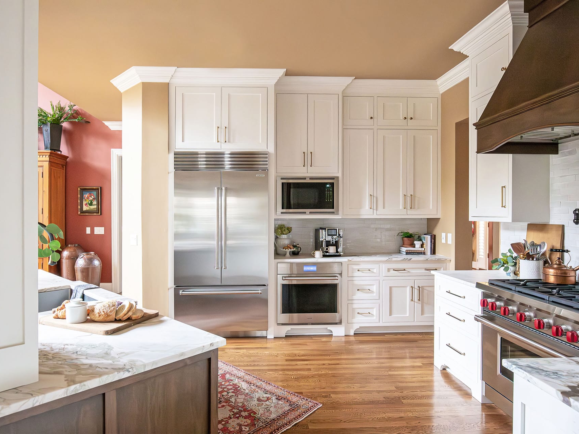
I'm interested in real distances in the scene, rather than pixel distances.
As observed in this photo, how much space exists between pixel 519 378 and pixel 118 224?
5761 mm

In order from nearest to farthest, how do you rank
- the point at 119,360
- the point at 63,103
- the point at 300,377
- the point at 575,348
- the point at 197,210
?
1. the point at 119,360
2. the point at 575,348
3. the point at 300,377
4. the point at 197,210
5. the point at 63,103

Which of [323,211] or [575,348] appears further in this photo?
[323,211]

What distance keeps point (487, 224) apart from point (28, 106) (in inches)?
211

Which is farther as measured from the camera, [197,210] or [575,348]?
[197,210]

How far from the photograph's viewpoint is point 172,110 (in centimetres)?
386

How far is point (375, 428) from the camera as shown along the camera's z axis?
2.28 meters

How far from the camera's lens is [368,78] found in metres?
4.14

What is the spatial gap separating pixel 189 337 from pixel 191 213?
2428mm

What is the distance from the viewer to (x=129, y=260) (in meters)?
3.93

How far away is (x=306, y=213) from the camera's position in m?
4.12

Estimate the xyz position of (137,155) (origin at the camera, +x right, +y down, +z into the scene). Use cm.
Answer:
(-155, -63, 385)

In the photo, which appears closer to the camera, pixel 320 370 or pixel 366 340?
pixel 320 370

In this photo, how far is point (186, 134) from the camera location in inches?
152

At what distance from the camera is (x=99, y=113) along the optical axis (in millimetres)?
5273

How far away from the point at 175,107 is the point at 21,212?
2.98 m

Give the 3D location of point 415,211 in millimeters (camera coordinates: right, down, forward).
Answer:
(1409, -67, 4309)

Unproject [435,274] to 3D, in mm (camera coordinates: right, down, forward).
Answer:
(1205, 478, 3176)

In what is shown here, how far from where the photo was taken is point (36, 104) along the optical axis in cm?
117

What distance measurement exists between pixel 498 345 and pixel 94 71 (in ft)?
13.8

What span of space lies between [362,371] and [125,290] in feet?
8.34

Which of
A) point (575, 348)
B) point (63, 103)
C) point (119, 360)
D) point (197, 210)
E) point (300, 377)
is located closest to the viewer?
point (119, 360)

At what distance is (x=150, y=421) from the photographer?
1311 mm
